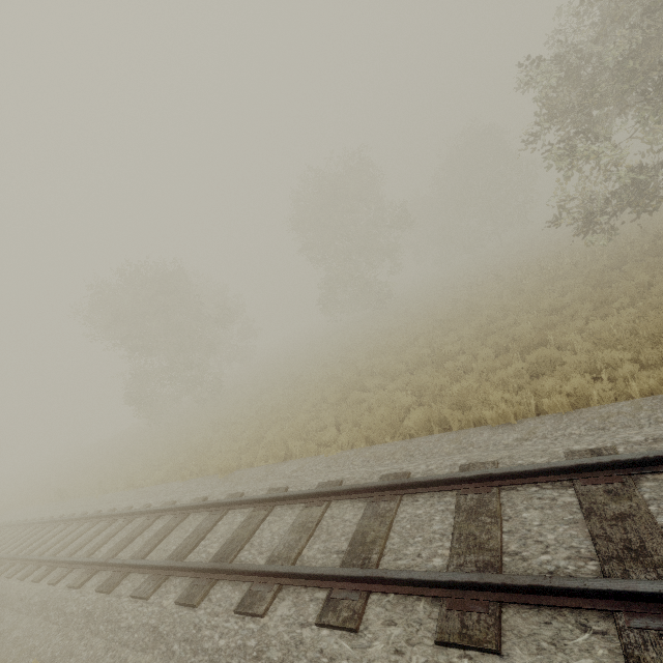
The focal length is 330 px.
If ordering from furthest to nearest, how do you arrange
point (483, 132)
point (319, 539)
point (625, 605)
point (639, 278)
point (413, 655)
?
point (483, 132)
point (639, 278)
point (319, 539)
point (413, 655)
point (625, 605)

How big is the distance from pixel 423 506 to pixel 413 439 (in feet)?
7.65

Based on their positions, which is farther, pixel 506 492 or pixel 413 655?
pixel 506 492

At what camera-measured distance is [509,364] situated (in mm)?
8906

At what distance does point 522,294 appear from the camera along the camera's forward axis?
49.4ft

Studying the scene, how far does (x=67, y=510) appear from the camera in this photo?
1387cm

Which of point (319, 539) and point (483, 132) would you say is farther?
point (483, 132)

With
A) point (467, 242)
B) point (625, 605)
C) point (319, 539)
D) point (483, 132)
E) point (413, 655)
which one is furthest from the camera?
point (467, 242)

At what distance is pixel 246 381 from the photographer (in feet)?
94.0

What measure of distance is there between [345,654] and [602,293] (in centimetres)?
1116

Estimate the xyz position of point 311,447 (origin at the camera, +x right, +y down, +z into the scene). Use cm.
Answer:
(-56, 320, 919)

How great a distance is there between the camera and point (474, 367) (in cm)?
965

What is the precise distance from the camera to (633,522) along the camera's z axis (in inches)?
125

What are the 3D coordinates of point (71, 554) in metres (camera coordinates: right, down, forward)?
(-6.84, 5.89, 8.74)

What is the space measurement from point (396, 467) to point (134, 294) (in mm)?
25338

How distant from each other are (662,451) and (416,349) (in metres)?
10.8

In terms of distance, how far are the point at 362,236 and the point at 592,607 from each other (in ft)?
106

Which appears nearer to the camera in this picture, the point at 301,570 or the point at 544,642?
the point at 544,642

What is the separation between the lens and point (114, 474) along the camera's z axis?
1697 cm

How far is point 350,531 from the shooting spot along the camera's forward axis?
4.88 metres

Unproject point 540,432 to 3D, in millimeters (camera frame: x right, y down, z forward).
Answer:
(3343, 1617, 5309)

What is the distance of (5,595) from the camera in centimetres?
842

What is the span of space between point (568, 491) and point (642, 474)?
0.76 metres
